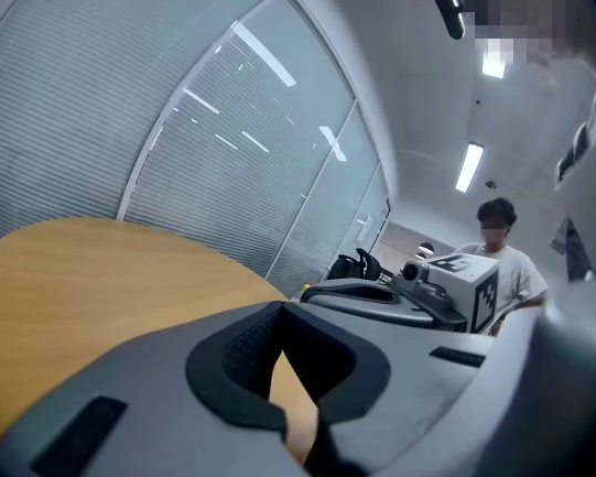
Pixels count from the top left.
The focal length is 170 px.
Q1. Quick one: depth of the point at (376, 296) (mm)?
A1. 168 mm.

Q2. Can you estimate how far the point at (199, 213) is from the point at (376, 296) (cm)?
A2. 87.9 cm.

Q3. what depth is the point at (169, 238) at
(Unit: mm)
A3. 624 mm.

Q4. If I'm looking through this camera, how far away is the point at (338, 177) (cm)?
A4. 155.5 cm.

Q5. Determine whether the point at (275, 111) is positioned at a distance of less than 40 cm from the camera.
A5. No.

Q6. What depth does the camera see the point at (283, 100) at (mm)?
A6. 807 mm.

